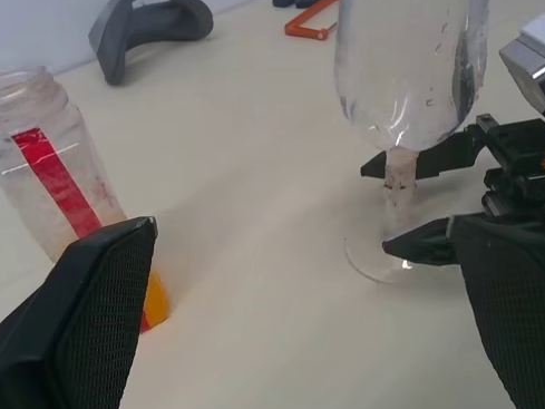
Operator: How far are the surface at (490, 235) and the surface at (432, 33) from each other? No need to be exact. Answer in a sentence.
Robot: The surface at (490, 235) and the surface at (432, 33) sit about 0.12 meters from each other.
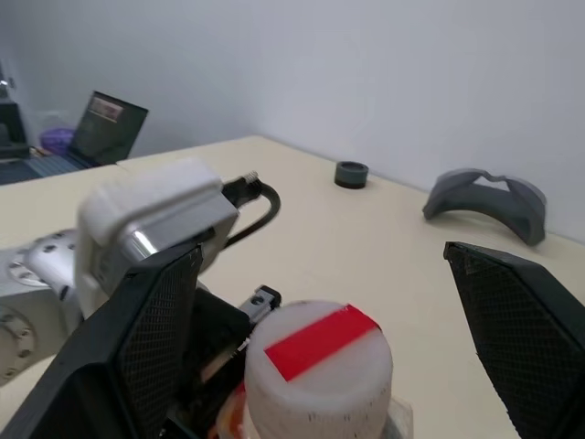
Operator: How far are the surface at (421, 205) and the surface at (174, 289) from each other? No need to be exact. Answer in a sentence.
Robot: The surface at (421, 205) and the surface at (174, 289) sit about 0.60 meters from each other.
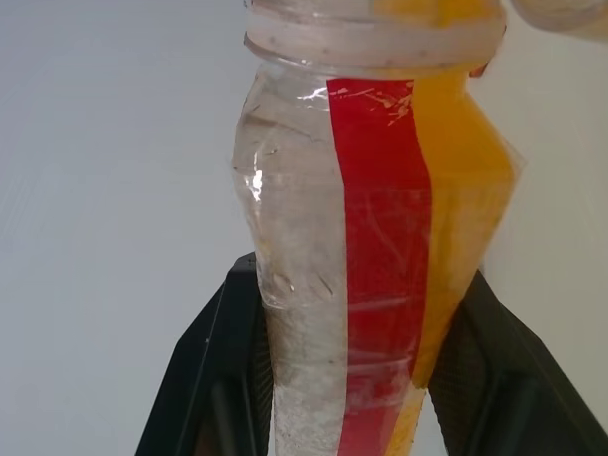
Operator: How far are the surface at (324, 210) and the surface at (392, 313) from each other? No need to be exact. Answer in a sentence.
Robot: The surface at (324, 210) and the surface at (392, 313) sit about 0.02 meters from each other.
